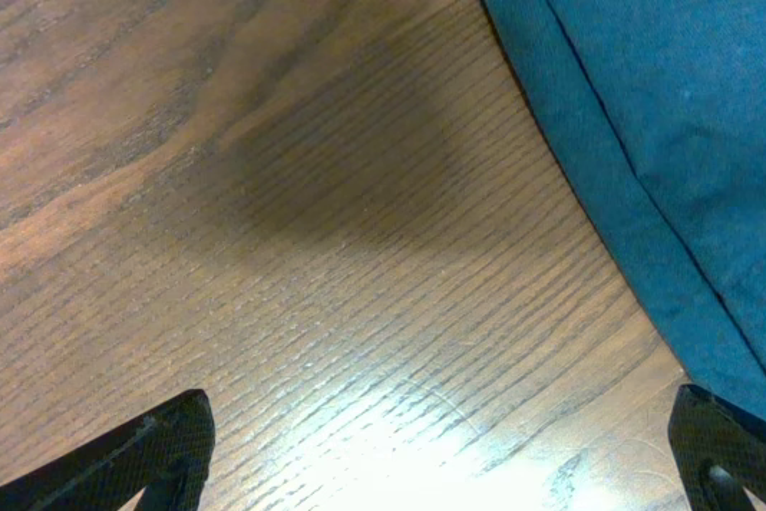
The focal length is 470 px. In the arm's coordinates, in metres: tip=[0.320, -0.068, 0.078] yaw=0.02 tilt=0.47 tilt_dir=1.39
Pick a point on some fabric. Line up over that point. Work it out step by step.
Fabric: at (717, 105)
Where the gripper would land: (416, 353)
Offset right in the image ≈ 0.117 m
Offset up in the image ≈ 0.098 m
Image right, in the arm's axes = (cos(yaw), sin(yaw)) = (cos(0.02), sin(0.02)) = (1.000, 0.020)
Image up, in the arm's axes = (-sin(yaw), cos(yaw)) = (-0.020, 1.000)
Move = offset right · image right + offset up · image up = 0.117 · (1.000, 0.020) + 0.098 · (-0.020, 1.000) = (0.115, 0.100) m
New position = tip + move = (0.320, -0.068) + (0.115, 0.100) = (0.435, 0.032) m
Distance to move = √(0.115² + 0.100²) = 0.152 m
Lined up to begin with (within 0.02 m)? 0.152 ≥ 0.02, so no
